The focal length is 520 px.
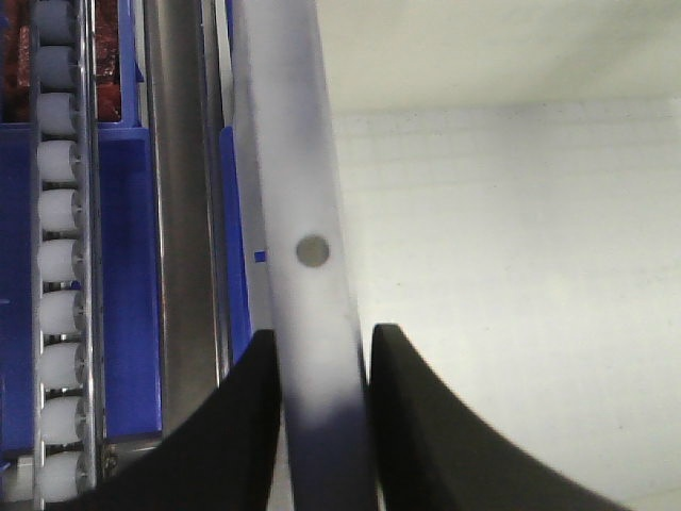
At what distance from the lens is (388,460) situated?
0.10 meters

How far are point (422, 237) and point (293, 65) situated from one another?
0.23 meters

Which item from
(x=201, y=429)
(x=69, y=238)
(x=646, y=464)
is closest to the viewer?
(x=201, y=429)

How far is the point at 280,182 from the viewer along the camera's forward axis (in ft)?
0.32

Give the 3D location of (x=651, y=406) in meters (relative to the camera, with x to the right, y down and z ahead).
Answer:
(0.196, 0.105, 0.320)

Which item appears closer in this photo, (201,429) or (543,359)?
(201,429)

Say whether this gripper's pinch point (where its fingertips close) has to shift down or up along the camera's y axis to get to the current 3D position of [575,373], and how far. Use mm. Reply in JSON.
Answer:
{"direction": "down", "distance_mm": 55}

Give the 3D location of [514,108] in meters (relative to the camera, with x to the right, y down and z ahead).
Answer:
(0.123, -0.082, 0.350)

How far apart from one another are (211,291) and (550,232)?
21.8 cm

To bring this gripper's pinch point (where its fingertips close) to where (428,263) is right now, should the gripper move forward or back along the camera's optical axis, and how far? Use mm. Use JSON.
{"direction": "forward", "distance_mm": 199}

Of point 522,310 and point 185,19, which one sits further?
point 185,19

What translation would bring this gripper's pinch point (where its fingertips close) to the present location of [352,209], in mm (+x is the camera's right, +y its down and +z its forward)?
(15, -44, 203)

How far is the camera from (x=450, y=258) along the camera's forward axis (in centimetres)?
32.1

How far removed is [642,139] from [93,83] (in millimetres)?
399

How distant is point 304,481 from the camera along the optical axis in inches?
3.72

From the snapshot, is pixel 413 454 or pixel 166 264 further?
pixel 166 264

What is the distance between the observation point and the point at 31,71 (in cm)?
38.1

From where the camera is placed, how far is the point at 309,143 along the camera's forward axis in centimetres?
10.2

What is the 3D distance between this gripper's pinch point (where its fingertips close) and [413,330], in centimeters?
19.9

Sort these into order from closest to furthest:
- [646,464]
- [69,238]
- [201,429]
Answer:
[201,429]
[646,464]
[69,238]

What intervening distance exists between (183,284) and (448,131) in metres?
0.20

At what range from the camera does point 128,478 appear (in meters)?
0.06

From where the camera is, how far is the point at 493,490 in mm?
63

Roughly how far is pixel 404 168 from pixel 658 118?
18.6cm

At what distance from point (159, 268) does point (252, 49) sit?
252 mm

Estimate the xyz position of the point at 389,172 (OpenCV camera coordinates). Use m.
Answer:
(0.039, -0.037, 0.329)

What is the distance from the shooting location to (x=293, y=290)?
9.7cm
